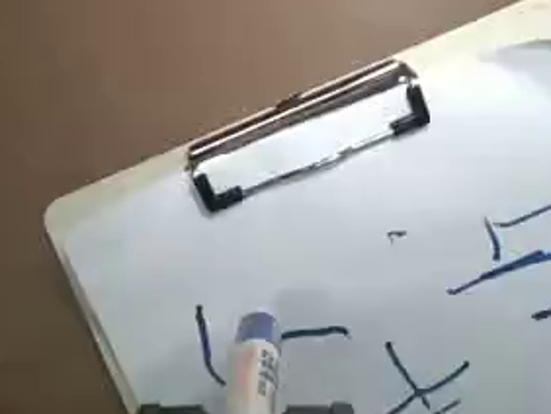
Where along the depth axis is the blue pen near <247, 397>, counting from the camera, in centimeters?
I'd say 15.6 cm.
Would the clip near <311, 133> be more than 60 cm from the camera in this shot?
nope
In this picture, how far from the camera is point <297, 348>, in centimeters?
The depth is 30.6 cm.
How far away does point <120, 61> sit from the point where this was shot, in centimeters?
Depth: 30.3 cm.
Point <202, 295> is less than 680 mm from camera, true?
yep
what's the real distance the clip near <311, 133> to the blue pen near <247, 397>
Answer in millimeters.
They're about 157 mm apart.
